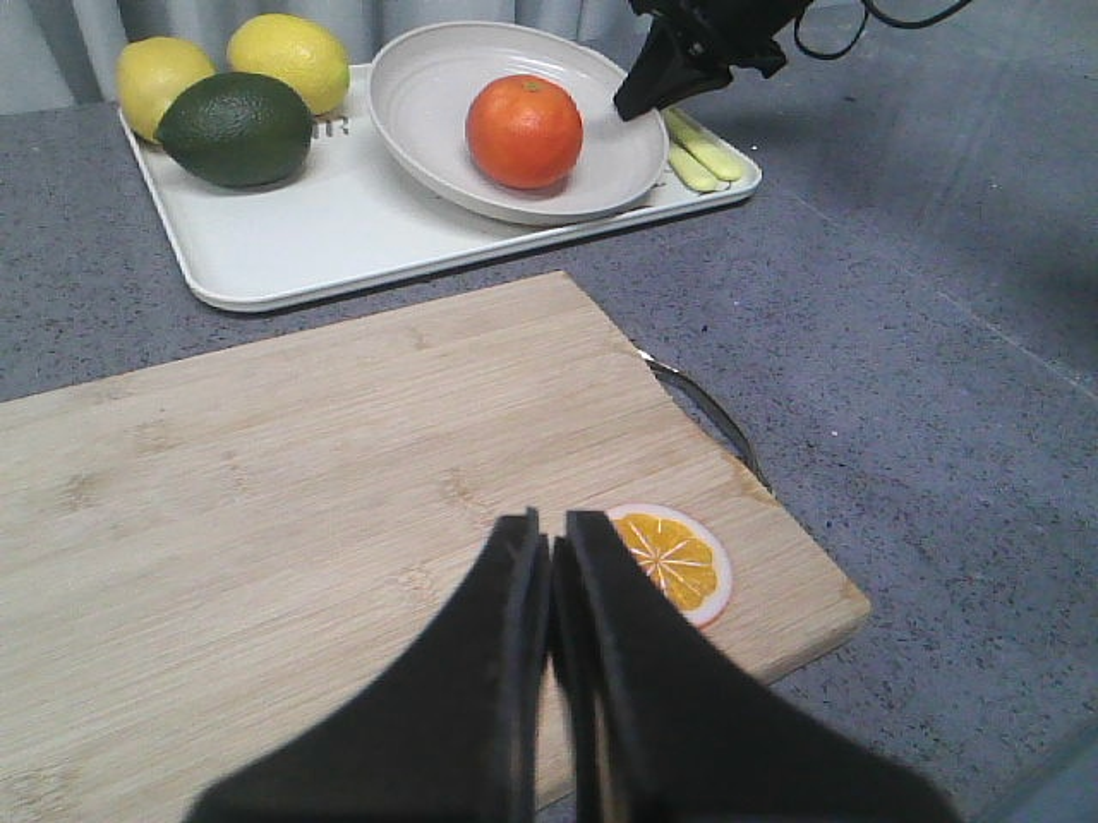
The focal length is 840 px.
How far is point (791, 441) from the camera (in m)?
0.40
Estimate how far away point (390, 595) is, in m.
0.30
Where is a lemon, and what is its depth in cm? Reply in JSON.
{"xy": [158, 67], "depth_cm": 51.2}
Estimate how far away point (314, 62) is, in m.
0.56
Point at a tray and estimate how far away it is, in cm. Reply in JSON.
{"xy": [355, 223], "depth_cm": 50.3}
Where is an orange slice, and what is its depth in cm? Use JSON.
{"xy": [680, 556], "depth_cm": 31.9}
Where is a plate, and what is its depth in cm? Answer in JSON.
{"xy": [433, 69], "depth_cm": 59.9}
